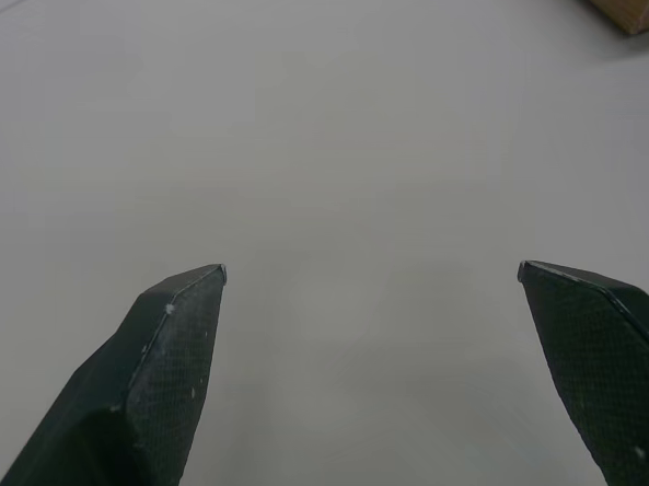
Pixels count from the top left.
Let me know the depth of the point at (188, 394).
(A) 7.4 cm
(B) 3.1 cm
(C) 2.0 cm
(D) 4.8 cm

A

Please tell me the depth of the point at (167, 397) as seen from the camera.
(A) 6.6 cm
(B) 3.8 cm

A

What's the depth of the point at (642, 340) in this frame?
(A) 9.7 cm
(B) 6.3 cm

B

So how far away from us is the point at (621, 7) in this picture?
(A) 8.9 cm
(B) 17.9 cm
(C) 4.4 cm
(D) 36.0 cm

B

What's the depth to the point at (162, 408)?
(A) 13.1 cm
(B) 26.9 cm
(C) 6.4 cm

C

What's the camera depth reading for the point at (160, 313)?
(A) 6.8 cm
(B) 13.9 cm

A

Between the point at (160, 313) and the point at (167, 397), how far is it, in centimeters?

1.3 cm

